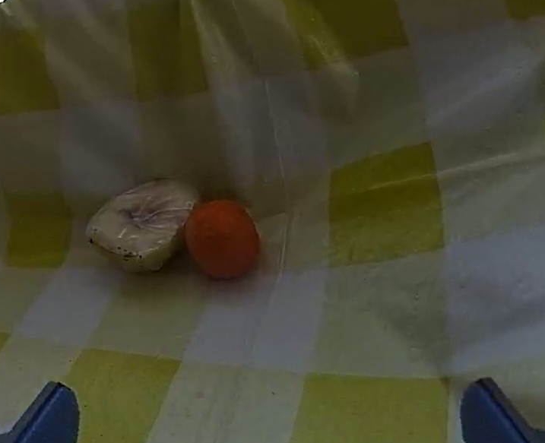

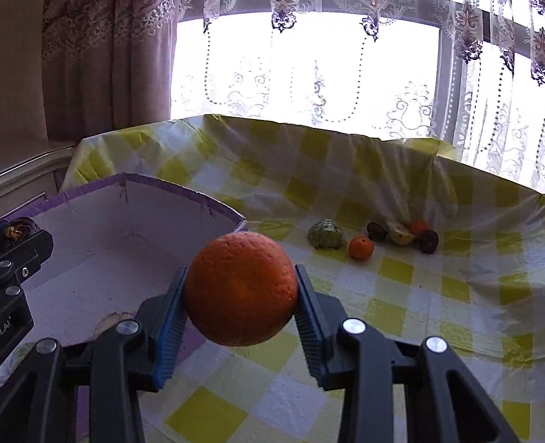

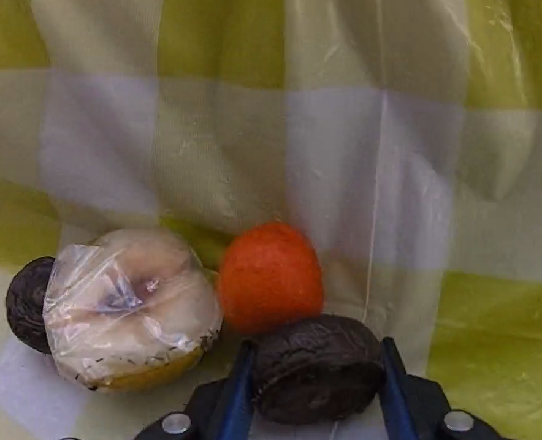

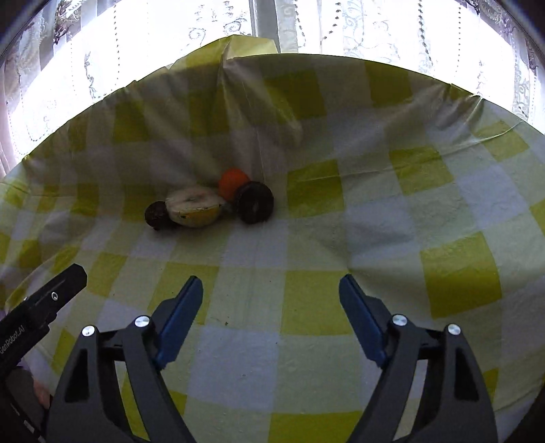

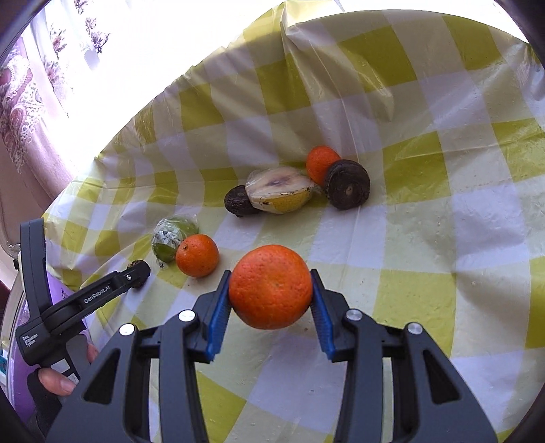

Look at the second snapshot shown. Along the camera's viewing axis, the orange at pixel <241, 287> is 9 cm out.
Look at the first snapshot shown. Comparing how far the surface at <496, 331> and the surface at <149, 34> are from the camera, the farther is the surface at <149, 34>.
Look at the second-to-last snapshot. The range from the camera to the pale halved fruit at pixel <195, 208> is 19 cm.
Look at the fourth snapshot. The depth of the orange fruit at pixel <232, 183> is 21 cm.
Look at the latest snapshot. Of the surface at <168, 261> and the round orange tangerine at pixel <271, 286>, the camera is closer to the round orange tangerine at pixel <271, 286>.
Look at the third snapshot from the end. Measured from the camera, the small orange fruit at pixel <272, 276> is 11 cm away.
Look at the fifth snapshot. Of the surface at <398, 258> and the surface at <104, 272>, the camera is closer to the surface at <398, 258>.
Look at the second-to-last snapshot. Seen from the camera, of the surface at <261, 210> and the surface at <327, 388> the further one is the surface at <261, 210>.
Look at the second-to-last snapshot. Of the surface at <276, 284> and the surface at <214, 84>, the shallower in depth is the surface at <276, 284>.
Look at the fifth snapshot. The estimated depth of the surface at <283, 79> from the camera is 17 cm.
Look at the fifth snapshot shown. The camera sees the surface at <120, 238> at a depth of 30 cm.
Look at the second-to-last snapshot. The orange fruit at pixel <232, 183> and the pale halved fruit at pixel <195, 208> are 4 cm apart.
